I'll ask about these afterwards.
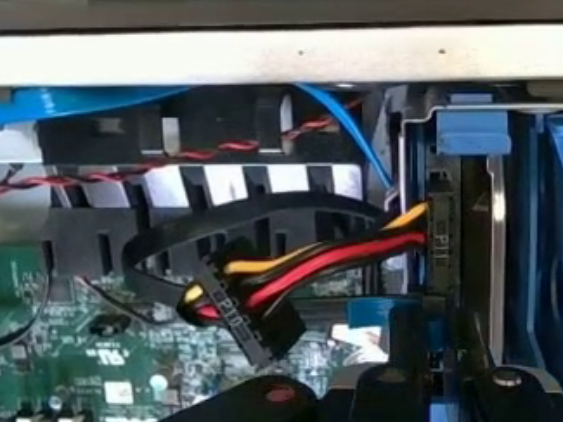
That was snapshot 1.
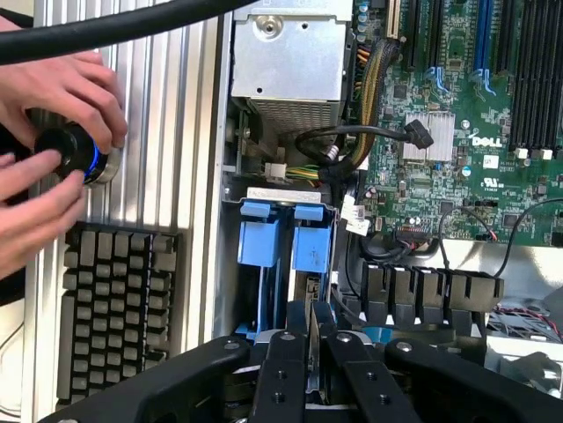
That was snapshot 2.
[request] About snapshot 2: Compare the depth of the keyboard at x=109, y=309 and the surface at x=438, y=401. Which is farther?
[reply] the keyboard at x=109, y=309
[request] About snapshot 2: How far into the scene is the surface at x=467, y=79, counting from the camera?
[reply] 32.0 centimetres
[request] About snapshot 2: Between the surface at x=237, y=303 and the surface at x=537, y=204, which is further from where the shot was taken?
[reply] the surface at x=537, y=204
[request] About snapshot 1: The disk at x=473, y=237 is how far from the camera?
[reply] 16.1 centimetres
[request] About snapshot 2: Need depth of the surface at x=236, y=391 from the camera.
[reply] 10.0 centimetres
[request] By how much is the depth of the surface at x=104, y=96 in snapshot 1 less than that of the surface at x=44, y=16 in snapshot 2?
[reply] 23.0 centimetres
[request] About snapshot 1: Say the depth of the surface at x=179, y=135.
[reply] 21.2 centimetres
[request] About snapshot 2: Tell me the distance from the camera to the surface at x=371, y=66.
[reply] 24.8 centimetres
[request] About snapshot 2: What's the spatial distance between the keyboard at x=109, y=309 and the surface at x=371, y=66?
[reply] 34.2 centimetres
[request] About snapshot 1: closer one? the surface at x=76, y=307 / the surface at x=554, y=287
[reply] the surface at x=554, y=287
